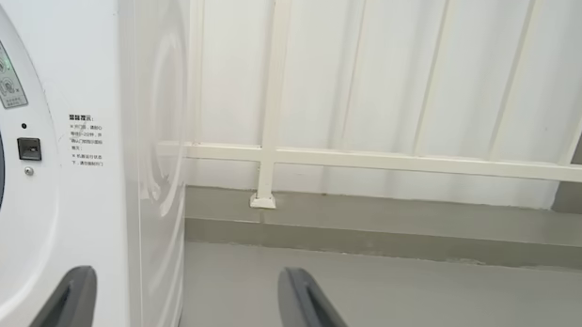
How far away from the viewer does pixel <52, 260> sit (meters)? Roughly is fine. 0.42 m.
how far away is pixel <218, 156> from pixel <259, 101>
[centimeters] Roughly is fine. 20 cm.
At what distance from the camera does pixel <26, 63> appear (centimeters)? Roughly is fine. 39 cm.
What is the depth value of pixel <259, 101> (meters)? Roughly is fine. 1.43 m.
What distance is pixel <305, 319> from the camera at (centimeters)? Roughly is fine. 9 cm.
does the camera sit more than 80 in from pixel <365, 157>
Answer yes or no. No.
